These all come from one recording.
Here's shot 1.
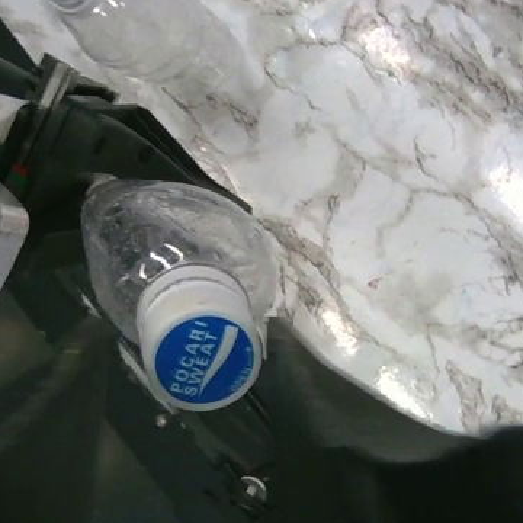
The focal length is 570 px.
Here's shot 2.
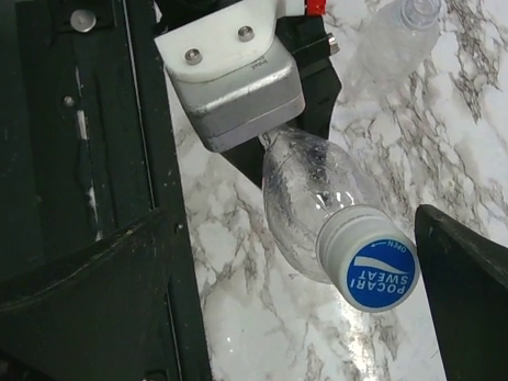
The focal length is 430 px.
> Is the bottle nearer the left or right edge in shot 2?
right
